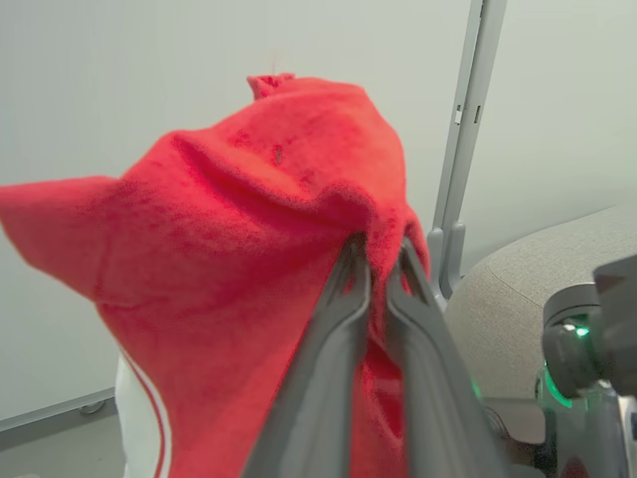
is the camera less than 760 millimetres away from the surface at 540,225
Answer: Nope.
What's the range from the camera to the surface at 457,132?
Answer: 739 millimetres.
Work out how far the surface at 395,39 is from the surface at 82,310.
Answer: 597 millimetres.
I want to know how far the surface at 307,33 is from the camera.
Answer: 528 millimetres.
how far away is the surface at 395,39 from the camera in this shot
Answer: 588 millimetres.
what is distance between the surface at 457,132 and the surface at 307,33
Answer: 363 millimetres.
